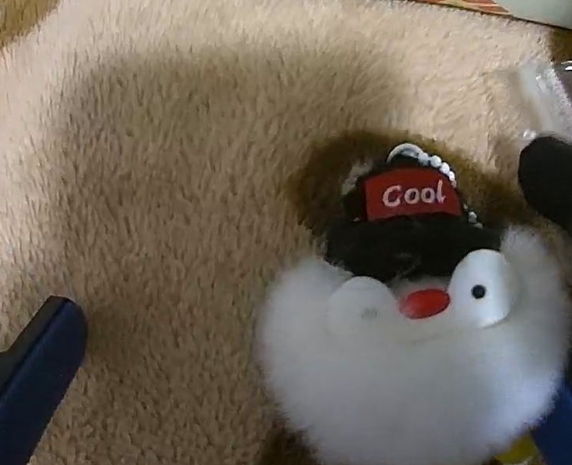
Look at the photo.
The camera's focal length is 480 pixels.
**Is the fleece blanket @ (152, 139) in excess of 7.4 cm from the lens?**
yes

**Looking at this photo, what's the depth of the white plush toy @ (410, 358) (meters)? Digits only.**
0.078

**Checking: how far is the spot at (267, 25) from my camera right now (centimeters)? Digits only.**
12.6

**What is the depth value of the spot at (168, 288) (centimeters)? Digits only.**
11.6

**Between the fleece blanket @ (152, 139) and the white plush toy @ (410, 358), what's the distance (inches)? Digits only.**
3.3

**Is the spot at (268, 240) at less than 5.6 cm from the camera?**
no

